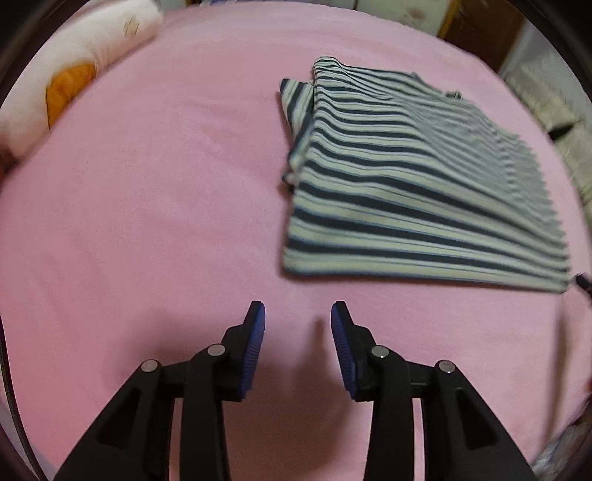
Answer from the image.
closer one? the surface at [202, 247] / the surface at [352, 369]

The surface at [352, 369], I think.

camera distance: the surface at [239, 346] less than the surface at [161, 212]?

Yes

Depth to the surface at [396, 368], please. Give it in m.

Roughly 0.064 metres from the viewpoint.

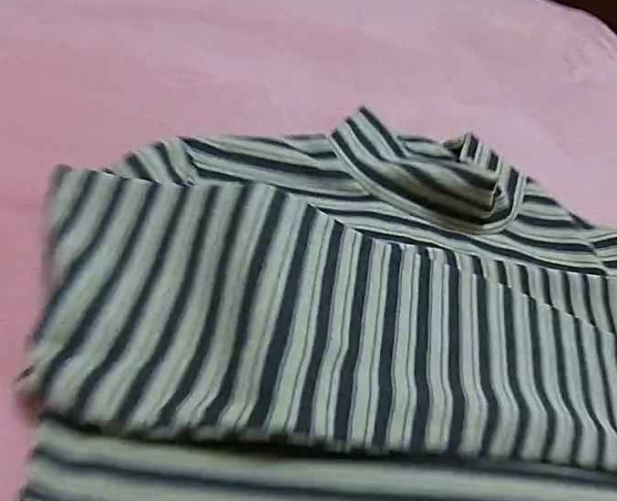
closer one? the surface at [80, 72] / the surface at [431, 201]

The surface at [431, 201], I think.

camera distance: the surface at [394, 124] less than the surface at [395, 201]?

No

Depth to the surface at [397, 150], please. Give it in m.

Roughly 0.402 metres from the viewpoint.

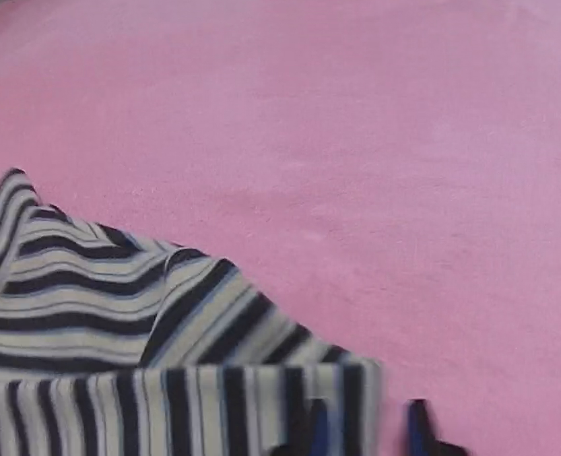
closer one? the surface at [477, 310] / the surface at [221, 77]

The surface at [477, 310], I think.

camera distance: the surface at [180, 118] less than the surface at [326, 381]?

No

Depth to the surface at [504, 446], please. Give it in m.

Roughly 0.112 metres from the viewpoint.

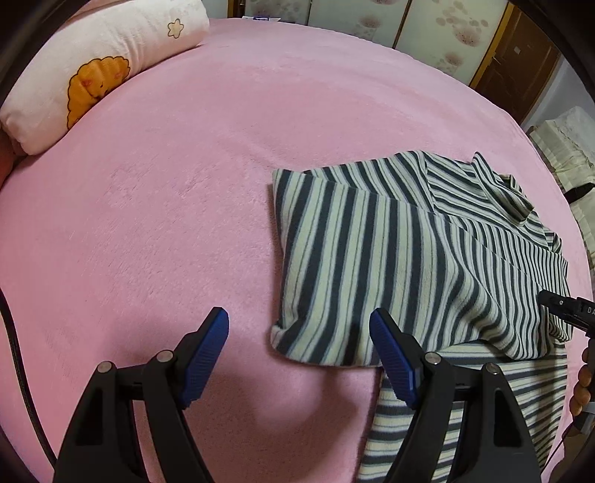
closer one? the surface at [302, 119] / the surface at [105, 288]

The surface at [105, 288], I think.

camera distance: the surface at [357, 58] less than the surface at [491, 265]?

No

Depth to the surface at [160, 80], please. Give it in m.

Roughly 0.284 metres from the viewpoint.

